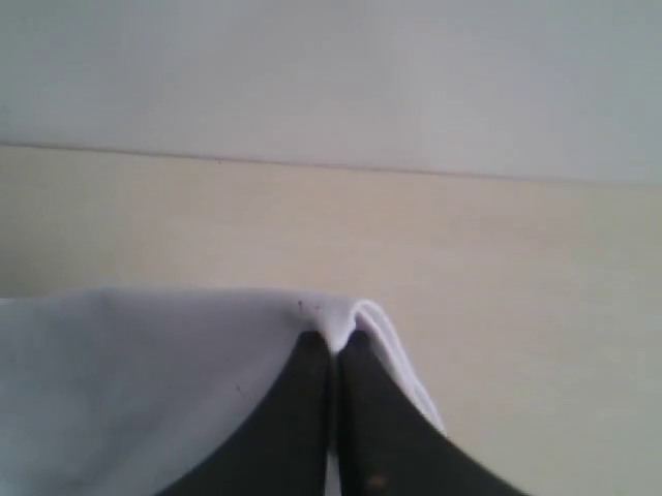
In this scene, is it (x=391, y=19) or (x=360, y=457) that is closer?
(x=360, y=457)

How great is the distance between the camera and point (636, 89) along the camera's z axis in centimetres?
22.9

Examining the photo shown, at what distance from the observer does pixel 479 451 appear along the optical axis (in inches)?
10.06

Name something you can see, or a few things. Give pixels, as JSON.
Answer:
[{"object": "hem", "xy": [336, 320]}]

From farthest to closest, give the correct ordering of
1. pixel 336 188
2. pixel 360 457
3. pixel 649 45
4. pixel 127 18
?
pixel 336 188, pixel 127 18, pixel 649 45, pixel 360 457

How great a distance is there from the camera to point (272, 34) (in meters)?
0.25

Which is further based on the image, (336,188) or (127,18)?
(336,188)

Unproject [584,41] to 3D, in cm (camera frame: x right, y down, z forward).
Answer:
(10.6, -7.7, 21.3)

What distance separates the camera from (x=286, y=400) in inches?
3.35

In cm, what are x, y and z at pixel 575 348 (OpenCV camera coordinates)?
(12.8, 6.3, 26.7)

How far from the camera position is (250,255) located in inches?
13.25

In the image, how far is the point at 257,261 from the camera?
333 mm

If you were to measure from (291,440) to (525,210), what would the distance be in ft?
0.88

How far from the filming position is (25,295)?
1.200 ft

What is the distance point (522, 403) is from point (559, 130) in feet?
0.47

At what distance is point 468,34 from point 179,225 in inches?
9.15

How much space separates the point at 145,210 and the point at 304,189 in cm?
12.1

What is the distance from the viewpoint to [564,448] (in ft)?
0.81
